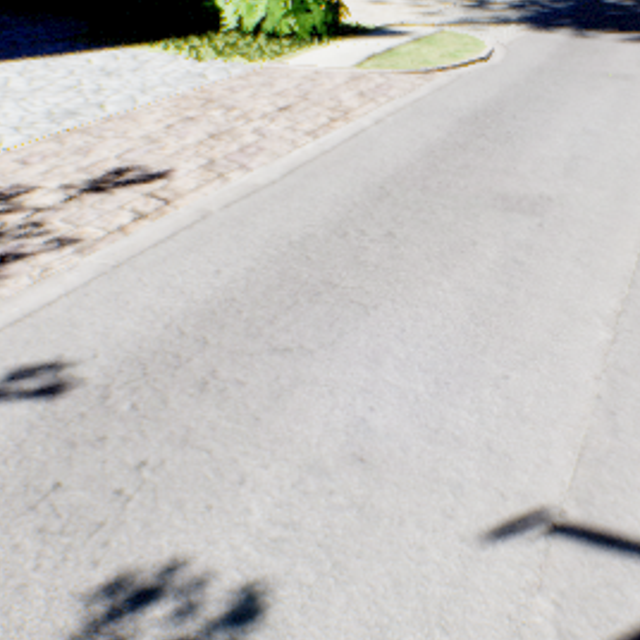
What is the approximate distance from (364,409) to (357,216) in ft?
11.3

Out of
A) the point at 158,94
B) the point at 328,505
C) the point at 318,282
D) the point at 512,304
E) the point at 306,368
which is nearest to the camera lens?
the point at 328,505

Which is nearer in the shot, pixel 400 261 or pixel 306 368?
pixel 306 368

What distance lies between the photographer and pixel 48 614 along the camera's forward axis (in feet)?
13.7

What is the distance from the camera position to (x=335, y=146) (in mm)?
10491

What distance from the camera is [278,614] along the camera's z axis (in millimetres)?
4022

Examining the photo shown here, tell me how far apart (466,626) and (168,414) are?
8.27 feet

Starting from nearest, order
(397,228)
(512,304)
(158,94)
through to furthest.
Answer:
(512,304), (397,228), (158,94)

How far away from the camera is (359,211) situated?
27.7 feet

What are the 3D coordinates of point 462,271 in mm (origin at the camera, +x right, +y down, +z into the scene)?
(1357, -472, 7103)

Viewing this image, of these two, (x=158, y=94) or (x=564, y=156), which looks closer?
(x=564, y=156)

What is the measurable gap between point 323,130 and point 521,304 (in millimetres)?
5618

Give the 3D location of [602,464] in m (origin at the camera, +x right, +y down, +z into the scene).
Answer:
(1.80, 0.92, 4.70)

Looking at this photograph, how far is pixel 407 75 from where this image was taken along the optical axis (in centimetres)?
1435

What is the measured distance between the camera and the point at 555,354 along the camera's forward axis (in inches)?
228

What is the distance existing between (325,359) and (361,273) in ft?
4.75

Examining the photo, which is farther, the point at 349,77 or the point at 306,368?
the point at 349,77

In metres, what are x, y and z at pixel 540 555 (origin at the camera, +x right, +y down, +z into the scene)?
(1.21, 1.27, 4.15)

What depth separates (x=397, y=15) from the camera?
70.2ft

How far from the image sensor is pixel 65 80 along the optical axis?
14.0 meters

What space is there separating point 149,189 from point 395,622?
636cm

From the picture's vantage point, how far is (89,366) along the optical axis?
19.9 ft

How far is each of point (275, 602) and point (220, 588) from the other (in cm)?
30
